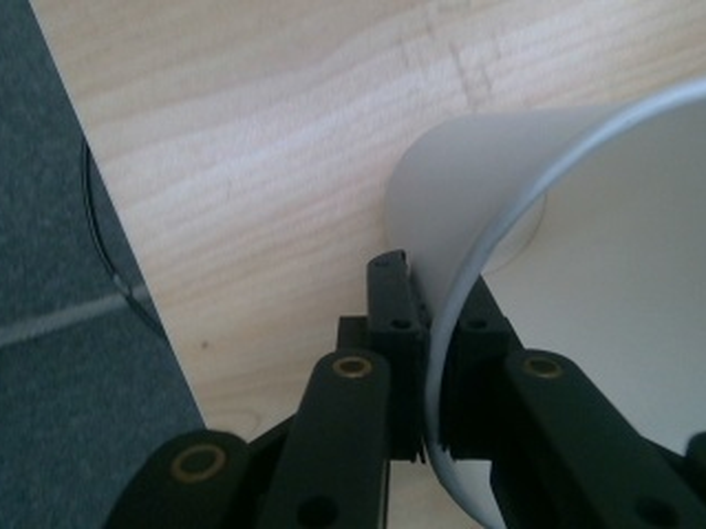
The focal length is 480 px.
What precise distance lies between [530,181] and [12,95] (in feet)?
3.359

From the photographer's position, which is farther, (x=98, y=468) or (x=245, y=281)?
(x=98, y=468)

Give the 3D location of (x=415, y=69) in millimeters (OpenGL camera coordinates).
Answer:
(25, 77, -189)

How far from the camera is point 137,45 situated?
187 mm

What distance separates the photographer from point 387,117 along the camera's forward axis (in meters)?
0.191

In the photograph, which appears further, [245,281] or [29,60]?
[29,60]

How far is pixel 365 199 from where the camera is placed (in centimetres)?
19.4

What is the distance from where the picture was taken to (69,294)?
887 mm

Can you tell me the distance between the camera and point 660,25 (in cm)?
18.6

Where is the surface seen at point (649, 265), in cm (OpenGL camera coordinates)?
(9.9, 0.0, -15.7)

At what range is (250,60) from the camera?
0.188 metres

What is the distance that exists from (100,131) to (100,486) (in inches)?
38.45

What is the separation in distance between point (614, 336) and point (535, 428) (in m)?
0.120

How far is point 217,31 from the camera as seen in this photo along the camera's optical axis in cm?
18.7

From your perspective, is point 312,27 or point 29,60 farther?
point 29,60

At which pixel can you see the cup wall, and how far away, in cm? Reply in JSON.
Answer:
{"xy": [561, 254], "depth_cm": 18.4}

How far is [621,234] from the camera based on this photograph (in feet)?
0.539

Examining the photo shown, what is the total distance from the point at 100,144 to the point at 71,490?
1002 millimetres
